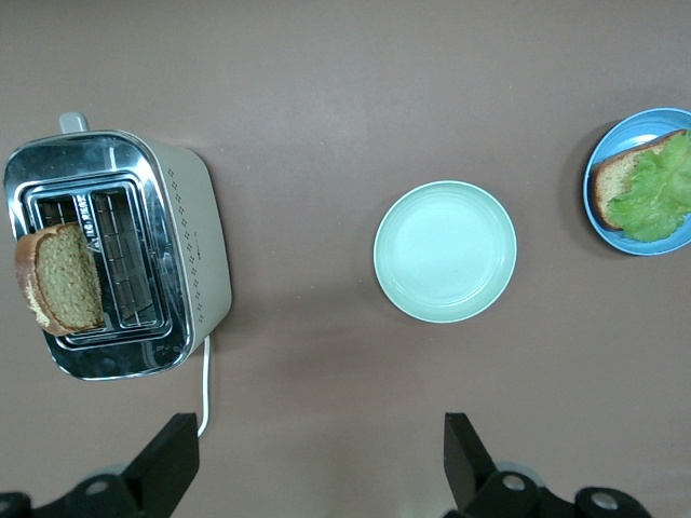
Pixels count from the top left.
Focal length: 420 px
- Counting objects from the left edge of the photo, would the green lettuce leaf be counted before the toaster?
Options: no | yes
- no
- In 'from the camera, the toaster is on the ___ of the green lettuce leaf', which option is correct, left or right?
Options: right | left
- left
